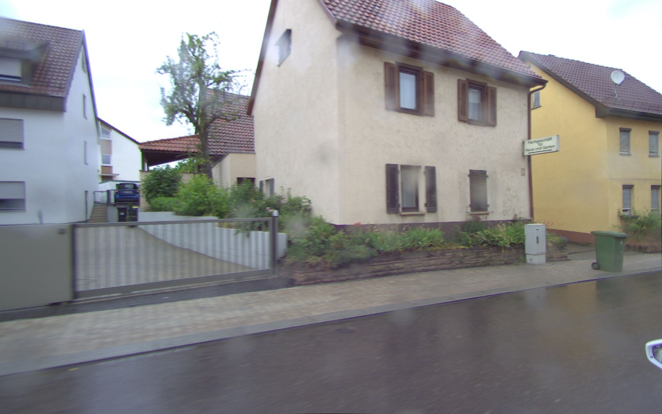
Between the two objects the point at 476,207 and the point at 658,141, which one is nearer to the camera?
the point at 476,207

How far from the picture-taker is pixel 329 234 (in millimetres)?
8148

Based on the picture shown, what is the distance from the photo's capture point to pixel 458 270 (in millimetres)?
8420

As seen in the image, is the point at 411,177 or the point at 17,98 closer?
the point at 411,177

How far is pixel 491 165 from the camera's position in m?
11.1

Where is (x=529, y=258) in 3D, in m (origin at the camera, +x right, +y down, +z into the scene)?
(5.81, 1.38, 10.05)

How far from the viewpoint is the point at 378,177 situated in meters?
8.94

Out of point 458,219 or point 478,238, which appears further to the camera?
point 458,219

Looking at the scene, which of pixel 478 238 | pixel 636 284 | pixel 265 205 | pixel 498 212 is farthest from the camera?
pixel 636 284

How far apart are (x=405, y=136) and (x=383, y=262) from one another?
11.6 feet

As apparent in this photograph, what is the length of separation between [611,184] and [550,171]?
2.60 metres

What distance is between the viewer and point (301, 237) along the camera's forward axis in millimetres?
7512

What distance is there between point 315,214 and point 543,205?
1364 cm

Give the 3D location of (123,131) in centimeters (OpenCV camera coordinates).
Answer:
(-2398, -856, 3882)

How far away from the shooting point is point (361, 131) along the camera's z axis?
28.6 feet

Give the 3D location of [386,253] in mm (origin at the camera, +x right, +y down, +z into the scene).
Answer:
(1253, 990, 8011)

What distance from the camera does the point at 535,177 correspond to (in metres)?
17.6

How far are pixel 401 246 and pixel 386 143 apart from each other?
2.67 metres

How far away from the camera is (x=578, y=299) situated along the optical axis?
15.4m

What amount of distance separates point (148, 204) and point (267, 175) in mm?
8993

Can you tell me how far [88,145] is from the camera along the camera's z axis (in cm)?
2236

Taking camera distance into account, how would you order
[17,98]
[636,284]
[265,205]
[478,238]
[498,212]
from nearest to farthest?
[265,205] < [478,238] < [498,212] < [636,284] < [17,98]

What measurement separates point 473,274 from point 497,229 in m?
2.47
